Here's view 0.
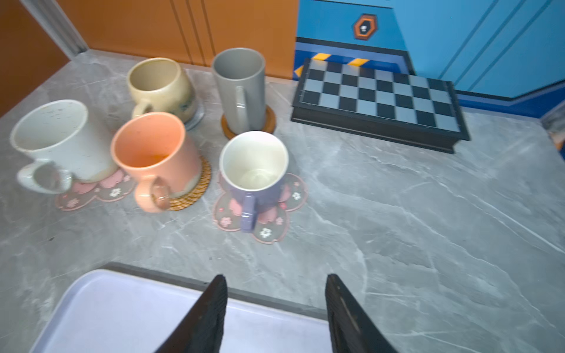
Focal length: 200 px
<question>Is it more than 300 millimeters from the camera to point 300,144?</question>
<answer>yep</answer>
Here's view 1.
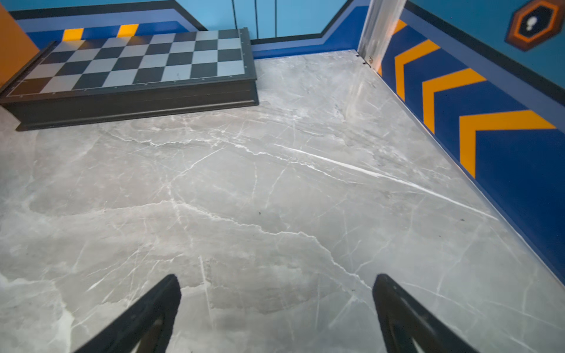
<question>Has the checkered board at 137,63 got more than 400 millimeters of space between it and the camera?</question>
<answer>nope</answer>
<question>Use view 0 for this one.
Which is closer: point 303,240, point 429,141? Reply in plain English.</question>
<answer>Point 303,240 is in front.</answer>
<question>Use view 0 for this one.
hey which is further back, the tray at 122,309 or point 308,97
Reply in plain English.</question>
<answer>Point 308,97 is further away.</answer>
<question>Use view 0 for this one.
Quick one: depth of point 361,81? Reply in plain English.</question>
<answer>It's 419 millimeters away.</answer>
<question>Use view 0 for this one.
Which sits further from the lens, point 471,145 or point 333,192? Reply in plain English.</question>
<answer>The farther one is point 471,145.</answer>
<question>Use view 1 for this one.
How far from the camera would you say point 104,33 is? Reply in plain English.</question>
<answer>Close to 324 millimeters.</answer>
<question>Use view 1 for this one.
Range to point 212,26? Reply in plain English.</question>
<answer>Close to 346 millimeters.</answer>
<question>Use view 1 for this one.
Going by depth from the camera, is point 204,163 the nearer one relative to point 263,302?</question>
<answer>nope</answer>
